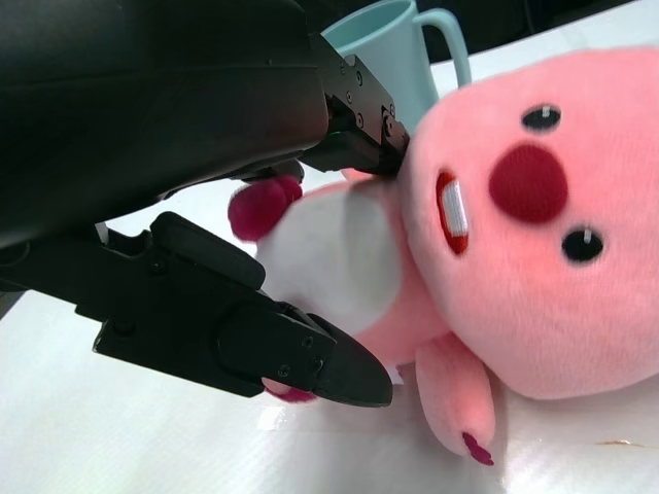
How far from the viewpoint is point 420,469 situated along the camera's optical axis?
0.528 ft

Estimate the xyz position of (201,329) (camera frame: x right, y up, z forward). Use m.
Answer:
(-0.030, -0.019, 0.091)

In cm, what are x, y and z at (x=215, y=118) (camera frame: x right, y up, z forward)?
(-2.0, 2.2, 6.8)

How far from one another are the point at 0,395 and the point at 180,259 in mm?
349

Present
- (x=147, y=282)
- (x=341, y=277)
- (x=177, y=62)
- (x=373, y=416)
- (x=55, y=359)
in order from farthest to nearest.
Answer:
(x=55, y=359) → (x=373, y=416) → (x=341, y=277) → (x=147, y=282) → (x=177, y=62)

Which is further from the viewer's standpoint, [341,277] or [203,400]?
[203,400]

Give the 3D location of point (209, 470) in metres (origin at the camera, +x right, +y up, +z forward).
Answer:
(-0.061, -0.109, 0.197)

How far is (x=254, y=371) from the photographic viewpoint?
0.324ft

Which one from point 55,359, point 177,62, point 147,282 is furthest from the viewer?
point 55,359

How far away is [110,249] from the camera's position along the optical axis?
7.9 centimetres

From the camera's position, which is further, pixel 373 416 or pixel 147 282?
pixel 373 416

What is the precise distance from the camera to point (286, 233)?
5.76 inches

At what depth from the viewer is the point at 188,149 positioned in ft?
0.217

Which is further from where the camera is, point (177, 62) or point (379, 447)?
point (379, 447)

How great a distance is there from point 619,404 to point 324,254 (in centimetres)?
12.3

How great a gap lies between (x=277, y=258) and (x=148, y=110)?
8.9cm

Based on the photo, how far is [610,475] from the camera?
136 millimetres

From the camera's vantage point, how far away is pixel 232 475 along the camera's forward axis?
0.191m

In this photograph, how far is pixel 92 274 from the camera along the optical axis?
0.254ft

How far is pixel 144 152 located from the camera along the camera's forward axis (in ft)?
0.201

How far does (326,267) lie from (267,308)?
4.1 centimetres

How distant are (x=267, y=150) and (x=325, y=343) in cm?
5.4

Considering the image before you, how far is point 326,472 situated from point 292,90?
15.9 centimetres
